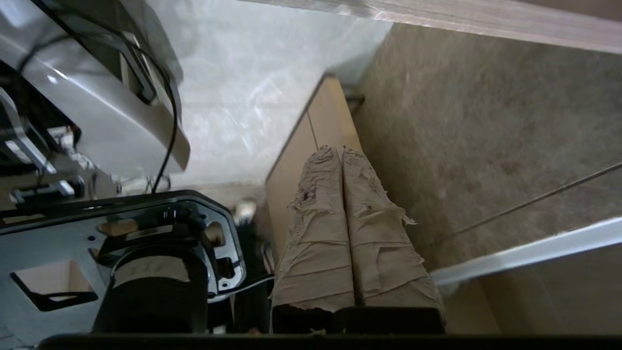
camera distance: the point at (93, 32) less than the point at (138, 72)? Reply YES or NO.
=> YES
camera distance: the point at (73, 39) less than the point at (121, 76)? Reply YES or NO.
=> YES
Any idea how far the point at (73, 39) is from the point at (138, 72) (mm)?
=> It's about 105 mm.
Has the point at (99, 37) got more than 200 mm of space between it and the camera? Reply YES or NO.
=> YES
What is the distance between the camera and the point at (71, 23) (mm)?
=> Estimated at 383 mm.
